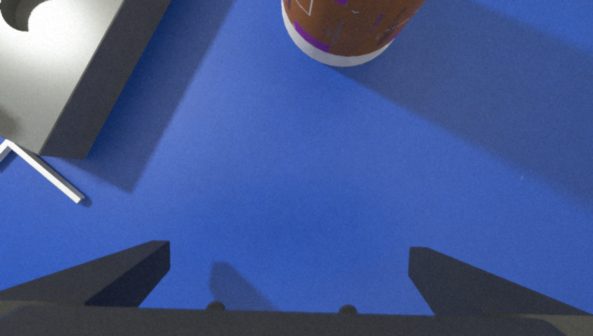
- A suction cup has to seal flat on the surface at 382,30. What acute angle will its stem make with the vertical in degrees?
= 90
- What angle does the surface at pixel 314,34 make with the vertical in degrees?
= 0
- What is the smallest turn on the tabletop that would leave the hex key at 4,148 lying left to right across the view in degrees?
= 40
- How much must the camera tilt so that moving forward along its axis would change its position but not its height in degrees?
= 87
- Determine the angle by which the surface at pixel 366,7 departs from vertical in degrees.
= 0
